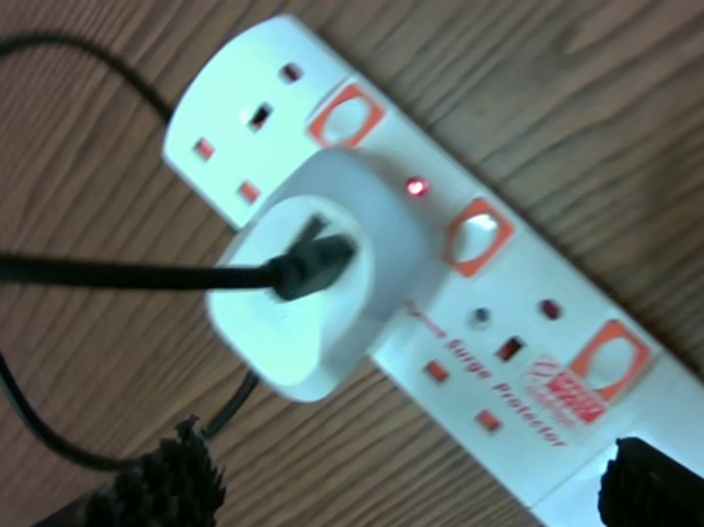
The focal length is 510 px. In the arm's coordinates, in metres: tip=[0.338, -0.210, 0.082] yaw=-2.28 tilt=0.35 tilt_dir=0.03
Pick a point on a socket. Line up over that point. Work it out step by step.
Socket: pixel (551, 335)
Going straight down, the gripper lands at: (470, 357)
Gap right in the picture ≈ 0.024 m
Gap up in the picture ≈ 0.009 m
Picture right, in the arm's axes = (cos(yaw), sin(yaw)) = (cos(-2.28), sin(-2.28)) = (-0.651, -0.759)
Picture up, in the arm's axes = (-sin(yaw), cos(yaw)) = (0.759, -0.651)
Move = gap right × picture right + gap up × picture up = 0.024 × (-0.651, -0.759) + 0.009 × (0.759, -0.651) = (-0.009, -0.024) m
New position = tip + move = (0.338, -0.210) + (-0.009, -0.024) = (0.329, -0.234) m
Length of the move = √((-0.009)² + (-0.024)²) = 0.026 m
Lined up before the move (within 0.02 m)? 0.026 ≥ 0.02, so no
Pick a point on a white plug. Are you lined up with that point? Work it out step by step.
White plug: pixel (296, 341)
Going straight down, the gripper lands at: (470, 357)
Gap right in the picture ≈ -0.040 m
Gap up in the picture ≈ 0.012 m
Picture right, in the arm's axes = (cos(yaw), sin(yaw)) = (cos(-2.28), sin(-2.28)) = (-0.651, -0.759)
Picture up, in the arm's axes = (-sin(yaw), cos(yaw)) = (0.759, -0.651)
Move = gap right × picture right + gap up × picture up = -0.040 × (-0.651, -0.759) + 0.012 × (0.759, -0.651) = (0.035, 0.023) m
New position = tip + move = (0.338, -0.210) + (0.035, 0.023) = (0.373, -0.187) m
Length of the move = √(0.035² + 0.023²) = 0.042 m
Lined up (within 0.02 m)? 0.042 ≥ 0.02, so no
